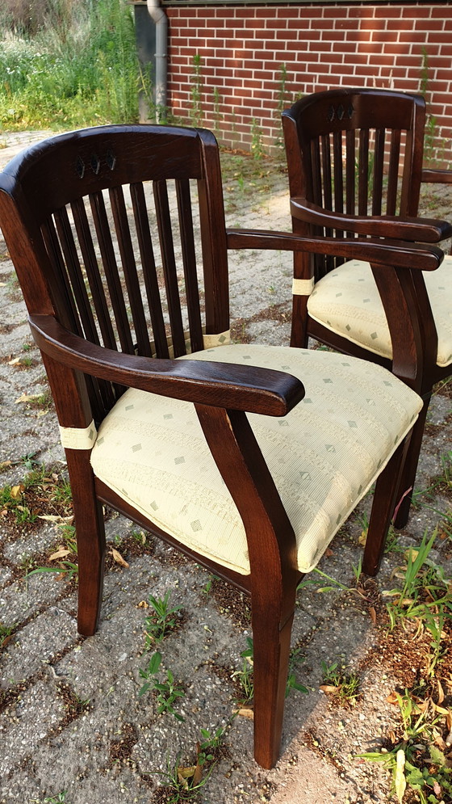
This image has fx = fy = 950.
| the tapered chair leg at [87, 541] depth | 1.85 metres. |
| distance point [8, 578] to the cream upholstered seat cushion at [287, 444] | 0.84 metres. |
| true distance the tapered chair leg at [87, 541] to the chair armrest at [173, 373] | 0.56 metres. |
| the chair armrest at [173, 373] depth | 1.43 metres. |
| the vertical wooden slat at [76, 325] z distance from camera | 1.71 metres. |
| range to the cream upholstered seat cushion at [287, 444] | 1.65 metres. |
